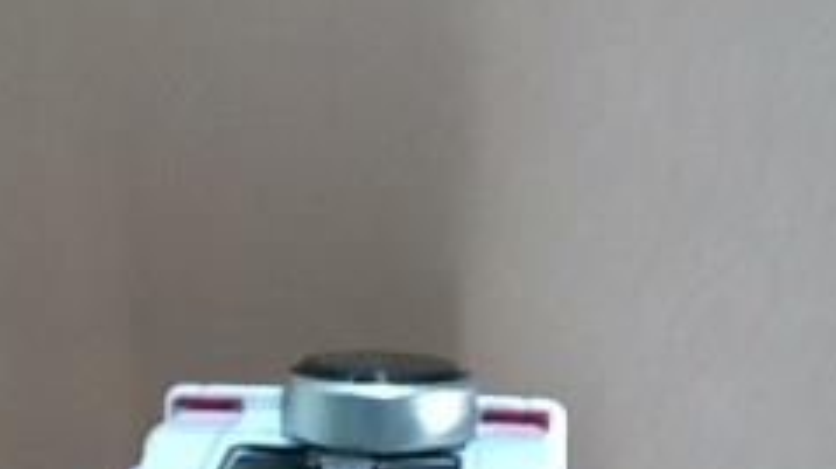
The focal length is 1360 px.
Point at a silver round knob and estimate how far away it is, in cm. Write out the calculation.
Pixel: (351, 400)
Opposite edges: (285, 402), (473, 402)
Size in pixels = 473 - 285 = 188 px
Real size ≈ 1.9 cm
Distance = focal length · real size / size in pixels = 1360 · 1.9 / 188 = 13.7 cm
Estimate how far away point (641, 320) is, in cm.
22.1
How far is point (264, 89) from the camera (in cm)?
22.2
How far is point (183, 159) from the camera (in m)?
0.224
